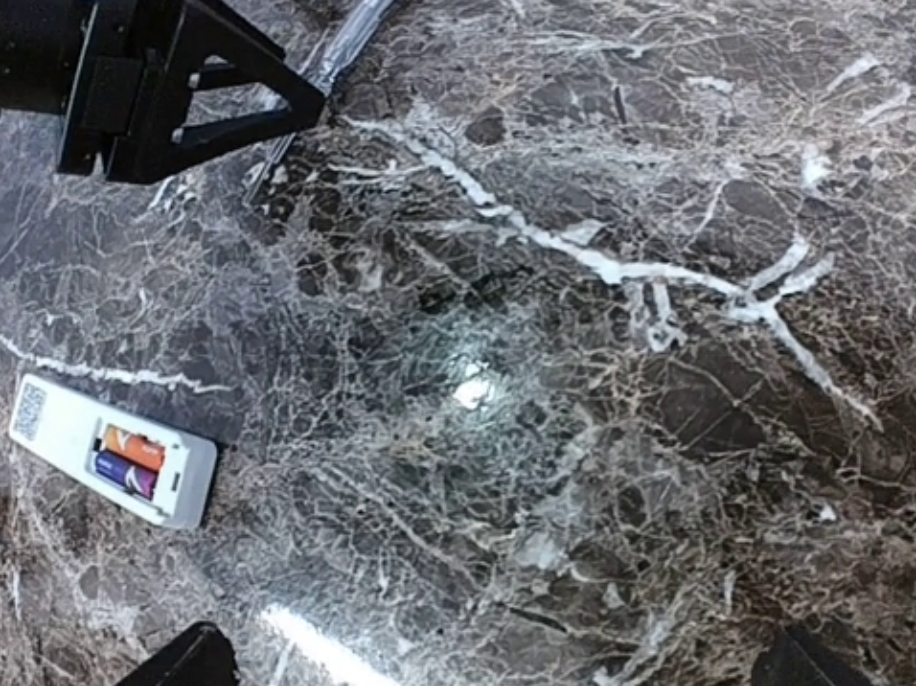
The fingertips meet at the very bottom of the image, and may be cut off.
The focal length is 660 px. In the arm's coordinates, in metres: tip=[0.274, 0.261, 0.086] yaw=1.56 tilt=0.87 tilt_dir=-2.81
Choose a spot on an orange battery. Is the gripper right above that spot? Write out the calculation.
Orange battery: at (127, 445)
Spot straight below the gripper: (609, 628)
Offset right in the image ≈ -0.181 m
Offset up in the image ≈ 0.057 m
Image right, in the arm's axes = (cos(yaw), sin(yaw)) = (cos(1.56), sin(1.56)) = (0.011, 1.000)
Image up, in the arm's axes = (-sin(yaw), cos(yaw)) = (-1.000, 0.011)
Move = offset right × image right + offset up × image up = -0.181 × (0.011, 1.000) + 0.057 × (-1.000, 0.011) = (-0.059, -0.180) m
Target = tip + move = (0.274, 0.261) + (-0.059, -0.180) = (0.215, 0.081) m
Length of the move = √((-0.059)² + (-0.180)²) = 0.189 m
Lined up (within 0.02 m)? 0.189 ≥ 0.02, so no
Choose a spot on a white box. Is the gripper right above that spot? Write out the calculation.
White box: at (60, 422)
Spot straight below the gripper: (609, 628)
Offset right in the image ≈ -0.236 m
Offset up in the image ≈ 0.068 m
Image right, in the arm's axes = (cos(yaw), sin(yaw)) = (cos(1.56), sin(1.56)) = (0.011, 1.000)
Image up, in the arm's axes = (-sin(yaw), cos(yaw)) = (-1.000, 0.011)
Move = offset right × image right + offset up × image up = -0.236 × (0.011, 1.000) + 0.068 × (-1.000, 0.011) = (-0.071, -0.235) m
Target = tip + move = (0.274, 0.261) + (-0.071, -0.235) = (0.203, 0.026) m
Length of the move = √((-0.071)² + (-0.235)²) = 0.245 m
Lined up (within 0.02 m)? 0.245 ≥ 0.02, so no
